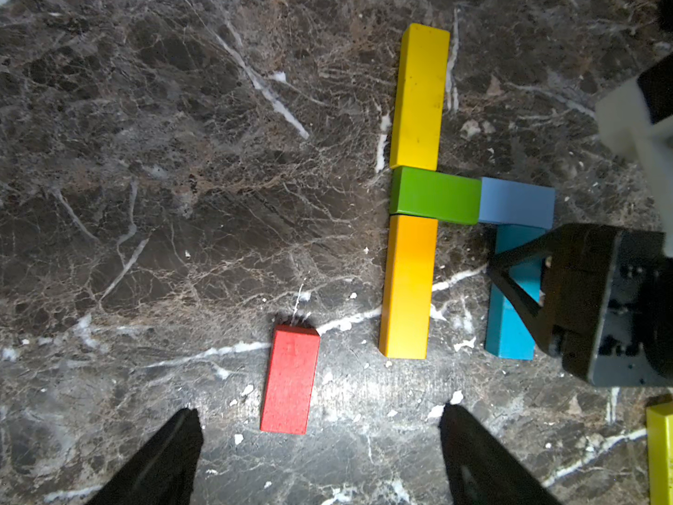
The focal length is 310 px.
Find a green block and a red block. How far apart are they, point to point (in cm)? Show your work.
Green block: pixel (432, 196), depth ≈ 21.3 cm
Red block: pixel (291, 379), depth ≈ 20.0 cm
Offset across the image ≈ 14.6 cm
Depth offset = 21.3 − 20.0 = 1.3 cm
Total distance = √(offset across the image² + depth offset²) = √(14.6² + 1.3²) = 14.7 cm
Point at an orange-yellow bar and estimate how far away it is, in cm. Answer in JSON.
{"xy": [409, 285], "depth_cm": 21.2}
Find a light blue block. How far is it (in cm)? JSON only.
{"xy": [515, 202], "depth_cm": 22.4}
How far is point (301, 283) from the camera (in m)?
0.216
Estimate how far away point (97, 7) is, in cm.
19.3
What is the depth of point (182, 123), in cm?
20.2
